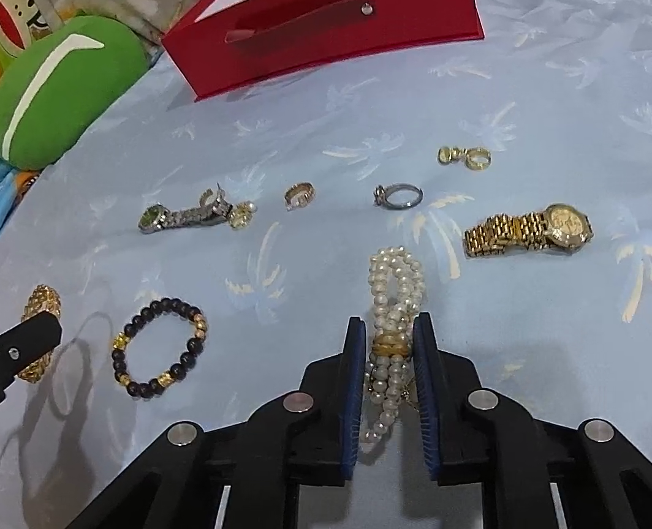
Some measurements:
How far is the point at (485, 300) from me, looking through this camera?
[1] 33 centimetres
[2] 14 centimetres
[3] 22 centimetres
[4] 9 centimetres
2
How far does the camera sit from the point at (499, 207)?
[1] 23 centimetres
[2] 16 centimetres
[3] 33 centimetres
2
Could you estimate how far the point at (163, 242) is from the camera?
[1] 50 centimetres
[2] 12 centimetres
[3] 24 centimetres
3
Could you estimate how far the point at (87, 321) is from the camera?
[1] 54 centimetres
[2] 35 centimetres
[3] 15 centimetres
[4] 23 centimetres
4
Give me the depth of the point at (150, 119).
[1] 26 centimetres
[2] 43 centimetres
[3] 15 centimetres
2
